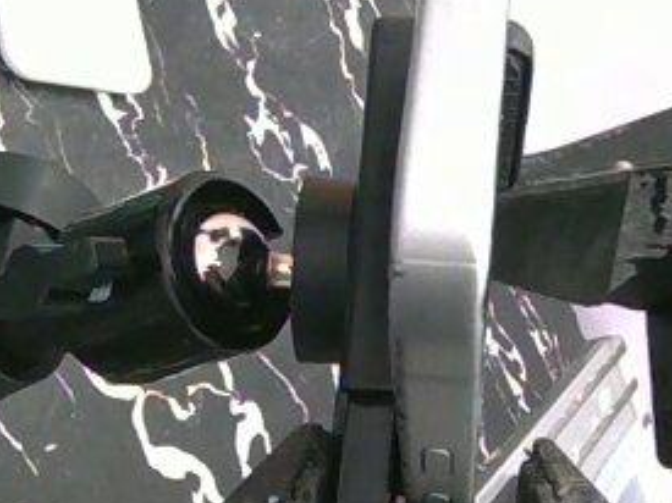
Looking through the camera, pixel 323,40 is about 22 in away.
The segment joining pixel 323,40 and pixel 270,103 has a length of 3 in.
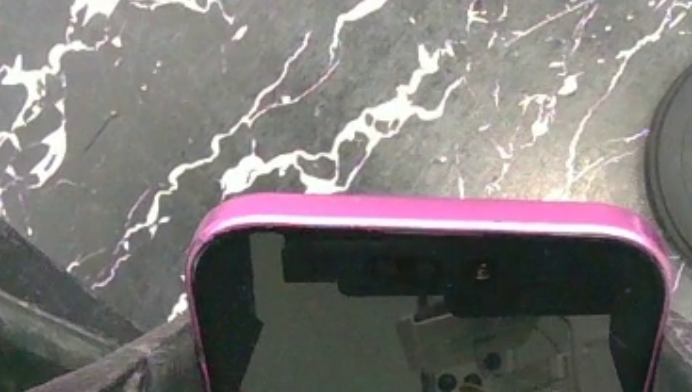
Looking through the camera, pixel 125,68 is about 15 in away.
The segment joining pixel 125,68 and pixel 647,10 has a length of 9 in.
